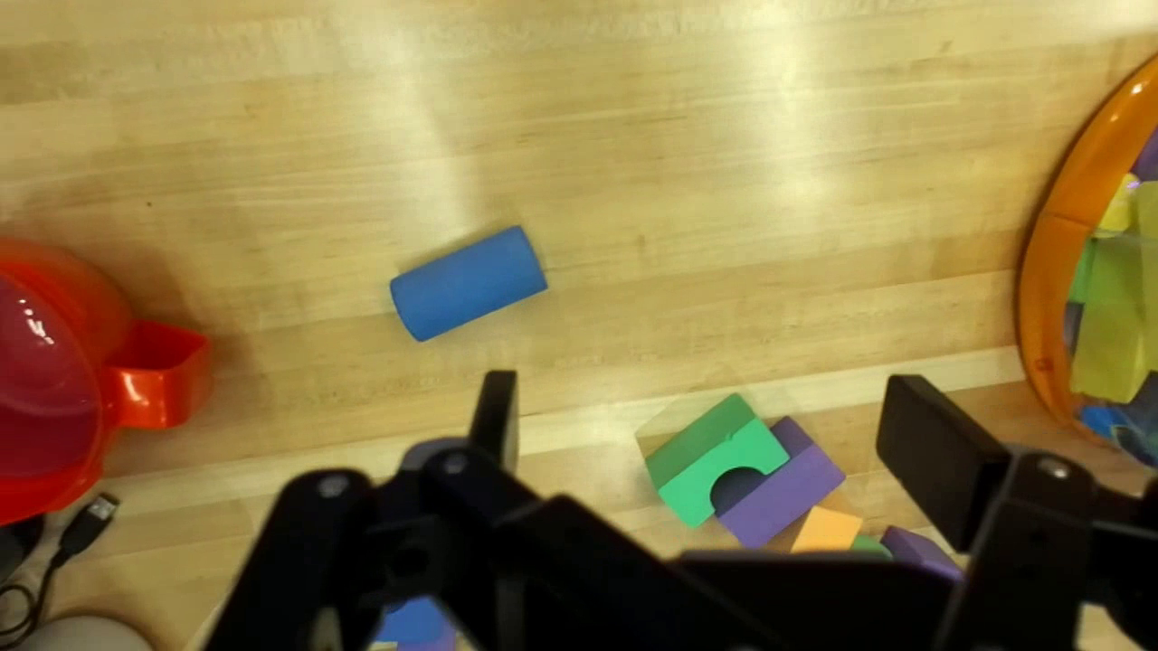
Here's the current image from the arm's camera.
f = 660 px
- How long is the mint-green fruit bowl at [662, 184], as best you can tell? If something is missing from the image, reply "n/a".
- n/a
- How long do you think the blue cylinder toy at [469, 284] is? If something is missing from the image, reply "n/a".
- 7.8cm
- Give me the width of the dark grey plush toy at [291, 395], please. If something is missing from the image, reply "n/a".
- n/a
